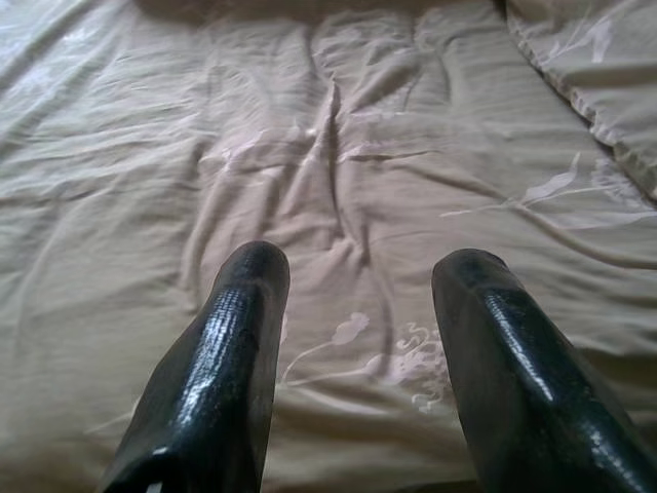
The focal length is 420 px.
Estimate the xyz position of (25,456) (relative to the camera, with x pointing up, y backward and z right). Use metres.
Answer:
(-0.140, -0.274, -0.202)

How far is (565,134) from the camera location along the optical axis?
15.43 inches

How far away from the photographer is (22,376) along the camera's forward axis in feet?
0.992

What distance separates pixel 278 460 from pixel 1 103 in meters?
0.558

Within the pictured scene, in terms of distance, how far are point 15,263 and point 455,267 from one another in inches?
16.10

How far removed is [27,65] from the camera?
57.3 cm

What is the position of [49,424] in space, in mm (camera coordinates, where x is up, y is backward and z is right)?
(-122, -281, -191)

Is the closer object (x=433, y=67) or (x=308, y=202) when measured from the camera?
(x=308, y=202)

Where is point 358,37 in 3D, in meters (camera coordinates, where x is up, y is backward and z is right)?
(0.279, -0.554, 0.039)

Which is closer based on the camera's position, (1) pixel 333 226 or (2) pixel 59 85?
(1) pixel 333 226

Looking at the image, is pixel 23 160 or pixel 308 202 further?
pixel 23 160

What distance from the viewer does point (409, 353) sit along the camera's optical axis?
0.287 m

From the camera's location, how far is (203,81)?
0.518 m

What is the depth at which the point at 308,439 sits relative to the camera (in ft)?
0.875

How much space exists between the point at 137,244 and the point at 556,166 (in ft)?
1.248

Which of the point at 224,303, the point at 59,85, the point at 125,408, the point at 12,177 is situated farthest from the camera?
the point at 59,85

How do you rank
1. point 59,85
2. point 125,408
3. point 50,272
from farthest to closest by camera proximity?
point 59,85
point 50,272
point 125,408

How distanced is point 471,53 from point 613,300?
354 mm

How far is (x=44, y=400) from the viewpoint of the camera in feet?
0.954

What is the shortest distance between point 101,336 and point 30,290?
3.53 inches

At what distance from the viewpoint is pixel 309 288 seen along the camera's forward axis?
0.323 meters

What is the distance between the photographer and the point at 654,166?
1.014ft

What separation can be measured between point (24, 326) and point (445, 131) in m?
0.411
